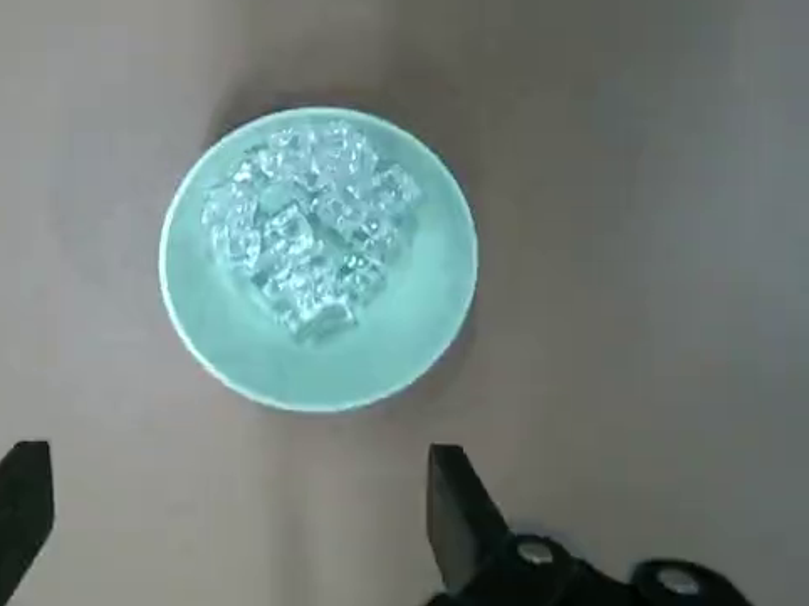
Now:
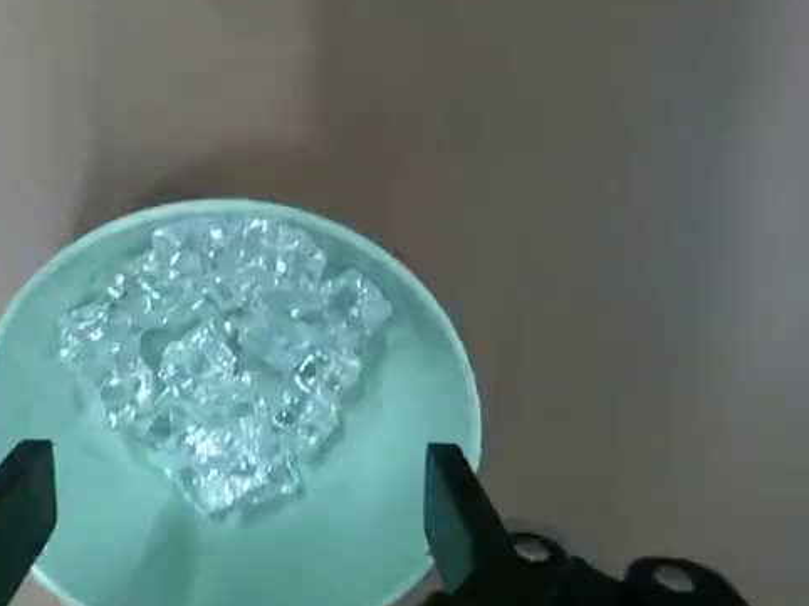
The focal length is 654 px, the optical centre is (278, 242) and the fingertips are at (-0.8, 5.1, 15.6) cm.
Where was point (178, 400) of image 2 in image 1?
[276, 255]
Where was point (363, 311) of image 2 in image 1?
[402, 194]
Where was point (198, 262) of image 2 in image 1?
[295, 156]
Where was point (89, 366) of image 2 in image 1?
[220, 229]
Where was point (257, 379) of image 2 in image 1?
[329, 241]
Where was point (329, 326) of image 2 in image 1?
[380, 203]
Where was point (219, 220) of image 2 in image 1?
[312, 126]
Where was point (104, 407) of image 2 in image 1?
[227, 258]
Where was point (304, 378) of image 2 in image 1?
[361, 241]
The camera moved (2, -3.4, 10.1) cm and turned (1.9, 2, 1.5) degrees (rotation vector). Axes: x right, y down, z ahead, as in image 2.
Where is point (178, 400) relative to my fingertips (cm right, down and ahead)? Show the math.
Same point in image 1: (276, 255)
Lens distortion: small
With the camera's turn undone = (276, 255) rotated by (-1.9, -2, -1.5) degrees = (254, 277)
Shift in y = 277 − 400 = -123 px
Pixels from centre = 277 − 242 = 35 px
Depth = (focal length × move down − pixels from centre × move ahead) ÷ shift = (654 × (-3.4) − 35 × 10.1) ÷ (-123) = (-2223.6 − 353.5) ÷ (-123) = -2577.1 ÷ (-123) = 21.0 cm
Right of the camera = (x − centre x) × depth ÷ focal length = (178 − 278) × 21.0 ÷ 654 = -3.2 cm
Down from the camera = (y − centre y) × depth ÷ focal length = (400 − 242) × 21.0 ÷ 654 = 5.1 cm
Offset = (right, down, depth) − fingertips = (-3.2, 5.1, 21.0) − (-0.8, 5.1, 15.6) = (-2.4, 0.0, 5.4) cm
Is that point where the fingertips would close? no
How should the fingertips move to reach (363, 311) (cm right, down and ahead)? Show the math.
Same point in image 1: (402, 194)
Lens distortion: small
With the camera's turn undone = (402, 194) rotated by (-1.9, -2, -1.5) degrees = (377, 213)
Shift in y = 213 − 311 = -98 px
Pixels from centre = 213 − 242 = -29 px
Depth = (focal length × move down − pixels from centre × move ahead) ÷ shift = (654 × (-3.4) − (-29) × 10.1) ÷ (-98) = (-2223.6 − (-292.9)) ÷ (-98) = -1930.7 ÷ (-98) = 19.7 cm
Right of the camera = (x − centre x) × depth ÷ focal length = (363 − 278) × 19.7 ÷ 654 = 2.6 cm
Down from the camera = (y − centre y) × depth ÷ focal length = (311 − 242) × 19.7 ÷ 654 = 2.1 cm
Offset = (right, down, depth) − fingertips = (2.6, 2.1, 19.7) − (-0.8, 5.1, 15.6) = (3.4, -3.0, 4.1) cm
Is that point where the fingertips would close? no
